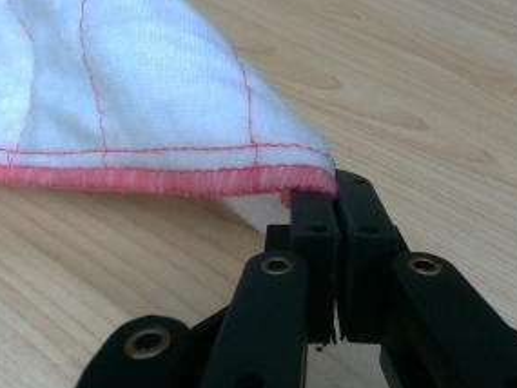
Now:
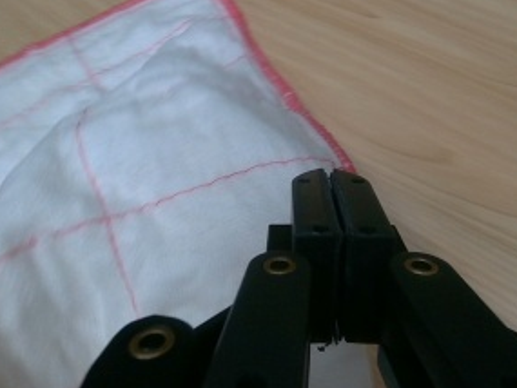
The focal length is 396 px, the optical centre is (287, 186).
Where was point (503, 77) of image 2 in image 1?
[319, 5]
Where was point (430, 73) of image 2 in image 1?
[265, 0]
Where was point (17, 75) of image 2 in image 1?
out of view
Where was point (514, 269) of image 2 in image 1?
[312, 118]
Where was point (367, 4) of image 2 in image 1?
out of view
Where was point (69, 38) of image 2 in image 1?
out of view
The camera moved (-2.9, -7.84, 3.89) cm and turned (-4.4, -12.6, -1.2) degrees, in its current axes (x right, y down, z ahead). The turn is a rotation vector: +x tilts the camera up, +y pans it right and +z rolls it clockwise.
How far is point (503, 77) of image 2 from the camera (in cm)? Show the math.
Match in image 1: (319, 5)
Lens distortion: small
Without the rotation = (319, 5) rotated by (4.4, 12.6, 1.2) degrees = (418, -41)
Parallax in y = -41 - 77 = -118 px
Pixels from centre = -41 - 186 = -227 px
Depth = (focal length * move down - pixels from centre * move ahead) / parallax = (396 * (-7.84) - (-227) * 3.89) / (-118) = (-3104.64 - (-883.03)) / (-118) = -2221.61 / (-118) = 18.8 cm
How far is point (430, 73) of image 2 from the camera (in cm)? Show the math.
Match in image 1: (265, 0)
Lens distortion: small
Without the rotation = (265, 0) rotated by (4.4, 12.6, 1.2) degrees = (358, -41)
Parallax in y = -41 - 73 = -114 px
Pixels from centre = -41 - 186 = -227 px
Depth = (focal length * move down - pixels from centre * move ahead) / parallax = (396 * (-7.84) - (-227) * 3.89) / (-114) = (-3104.64 - (-883.03)) / (-114) = -2221.61 / (-114) = 19.5 cm
